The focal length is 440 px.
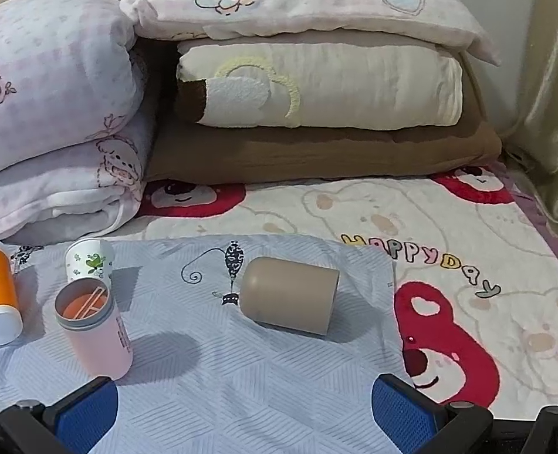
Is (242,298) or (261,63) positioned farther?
(261,63)

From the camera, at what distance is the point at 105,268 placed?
0.509m

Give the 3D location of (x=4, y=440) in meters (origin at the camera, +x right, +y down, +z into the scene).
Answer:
(-0.056, 0.042, 0.068)

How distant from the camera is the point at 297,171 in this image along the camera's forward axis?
0.744m

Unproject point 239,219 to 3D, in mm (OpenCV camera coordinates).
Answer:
(-62, -11, 690)

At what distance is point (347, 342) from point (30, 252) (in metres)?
0.478

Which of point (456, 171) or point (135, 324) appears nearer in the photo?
point (135, 324)

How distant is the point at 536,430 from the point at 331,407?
0.378m

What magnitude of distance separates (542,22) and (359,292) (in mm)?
1017

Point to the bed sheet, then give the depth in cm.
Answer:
[507, 345], 51.2 cm

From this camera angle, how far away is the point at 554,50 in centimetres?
92.3

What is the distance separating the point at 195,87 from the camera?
625 millimetres

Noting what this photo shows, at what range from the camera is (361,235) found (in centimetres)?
66.8

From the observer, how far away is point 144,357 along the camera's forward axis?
46.0 cm

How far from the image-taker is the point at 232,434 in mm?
394

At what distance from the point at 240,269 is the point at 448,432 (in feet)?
1.665

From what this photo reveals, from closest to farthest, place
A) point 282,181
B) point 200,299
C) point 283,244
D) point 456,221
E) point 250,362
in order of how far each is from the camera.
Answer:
1. point 250,362
2. point 200,299
3. point 283,244
4. point 456,221
5. point 282,181

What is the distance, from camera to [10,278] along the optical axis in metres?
0.490
